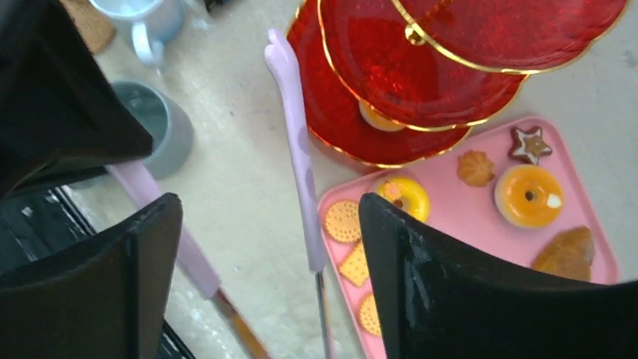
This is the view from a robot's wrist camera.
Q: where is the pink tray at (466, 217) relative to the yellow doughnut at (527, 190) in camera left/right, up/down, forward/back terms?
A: 2.2 inches left; 1.3 inches down; 0.9 inches forward.
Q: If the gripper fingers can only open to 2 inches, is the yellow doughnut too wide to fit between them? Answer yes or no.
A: Yes.
